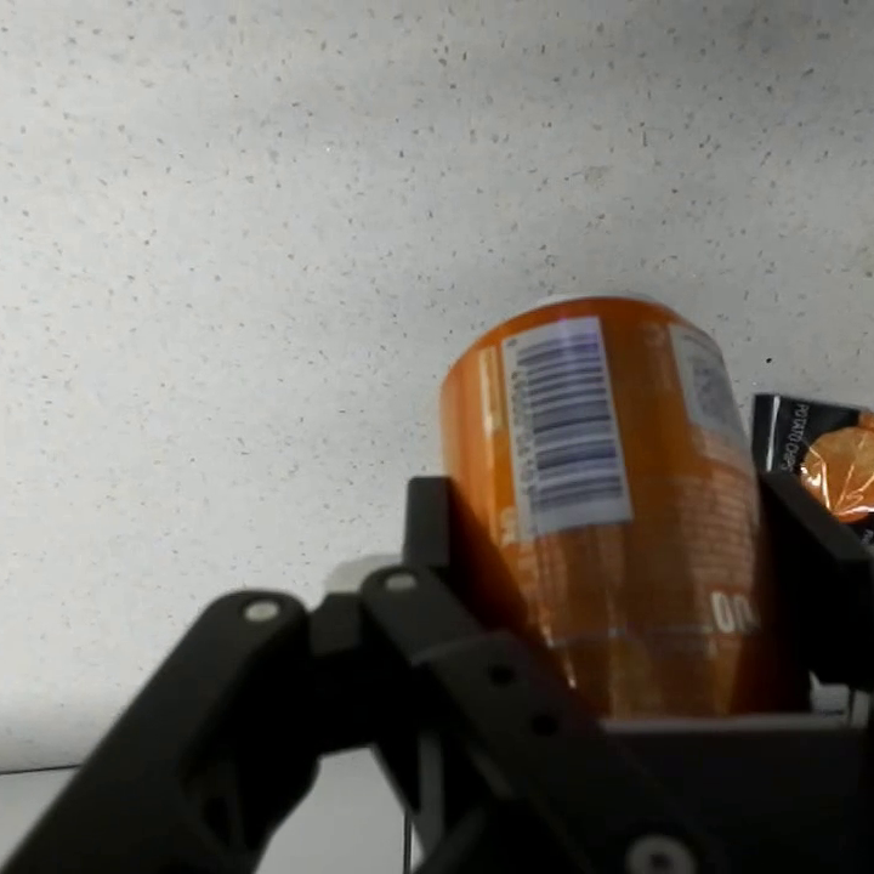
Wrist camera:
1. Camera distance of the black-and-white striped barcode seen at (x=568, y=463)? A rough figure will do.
In camera coordinates, the black-and-white striped barcode seen at (x=568, y=463) has a depth of 0.14 meters.
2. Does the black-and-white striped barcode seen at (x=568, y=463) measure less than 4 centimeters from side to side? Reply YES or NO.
YES
